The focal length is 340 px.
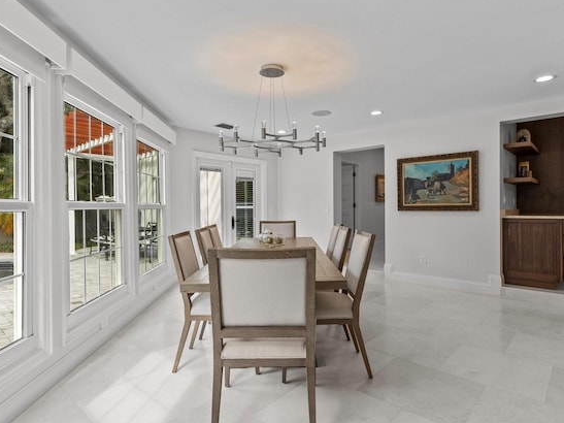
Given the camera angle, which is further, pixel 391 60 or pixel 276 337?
pixel 391 60

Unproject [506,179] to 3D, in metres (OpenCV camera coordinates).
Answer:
(3.01, -0.43, 4.49)

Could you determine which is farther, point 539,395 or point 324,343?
point 324,343

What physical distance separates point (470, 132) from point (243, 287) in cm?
411

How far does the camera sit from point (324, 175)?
19.9ft

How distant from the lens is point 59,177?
232 centimetres

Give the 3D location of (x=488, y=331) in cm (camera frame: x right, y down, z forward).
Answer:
(189, 110, 309)

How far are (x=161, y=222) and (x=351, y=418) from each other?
3.56 m

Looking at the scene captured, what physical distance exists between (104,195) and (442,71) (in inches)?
132

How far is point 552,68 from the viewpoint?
2.98 metres

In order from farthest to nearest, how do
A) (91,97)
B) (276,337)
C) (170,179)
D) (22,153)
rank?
(170,179)
(91,97)
(22,153)
(276,337)

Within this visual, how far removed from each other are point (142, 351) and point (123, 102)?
7.20 feet

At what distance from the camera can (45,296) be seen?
2.19 metres

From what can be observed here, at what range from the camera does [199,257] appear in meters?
5.57

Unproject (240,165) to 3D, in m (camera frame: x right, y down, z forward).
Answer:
(-0.74, -0.83, 6.08)

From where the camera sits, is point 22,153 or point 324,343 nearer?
point 22,153

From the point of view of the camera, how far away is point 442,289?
458 centimetres

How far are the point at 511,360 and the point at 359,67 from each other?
2628 mm

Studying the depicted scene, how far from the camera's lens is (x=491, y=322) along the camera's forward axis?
3.33 m

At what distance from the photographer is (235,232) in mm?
6001

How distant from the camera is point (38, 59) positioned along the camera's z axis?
211cm

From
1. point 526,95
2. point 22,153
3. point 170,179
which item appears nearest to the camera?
point 22,153

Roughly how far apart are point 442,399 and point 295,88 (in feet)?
9.56
